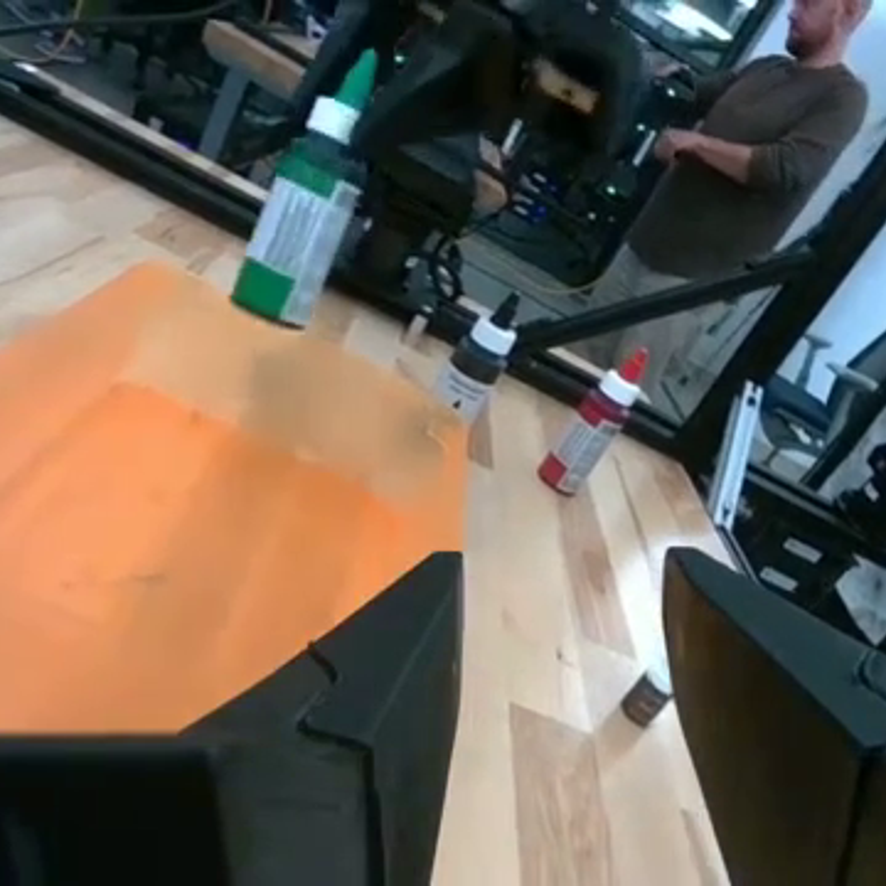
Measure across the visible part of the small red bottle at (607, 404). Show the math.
True span ≈ 12.5 cm
Edge pixels: (554, 486), (643, 350)
Span in the image = √((643 − 554)² + (486 − 350)²) = 163 px
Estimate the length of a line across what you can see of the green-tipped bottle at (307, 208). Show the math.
True span ≈ 11.8 cm
Edge pixels: (270, 316), (360, 58)
Span in the image = √((360 − 270)² + (316 − 58)²) = 273 px
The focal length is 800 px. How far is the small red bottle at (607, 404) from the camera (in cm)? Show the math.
Depth = focal length × true span / span in the image = 800 × 12.5 / 163 = 61.3 cm
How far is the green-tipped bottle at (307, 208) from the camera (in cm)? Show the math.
Depth = focal length × true span / span in the image = 800 × 11.8 / 273 = 34.6 cm
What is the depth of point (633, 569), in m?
0.58
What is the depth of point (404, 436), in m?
0.46
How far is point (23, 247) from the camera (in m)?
0.50
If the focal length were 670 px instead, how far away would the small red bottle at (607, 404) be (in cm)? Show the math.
Depth = focal length × true span / span in the image = 670 × 12.5 / 163 = 51.4 cm
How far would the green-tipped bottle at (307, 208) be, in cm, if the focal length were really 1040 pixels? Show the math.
Depth = focal length × true span / span in the image = 1040 × 11.8 / 273 = 45.0 cm
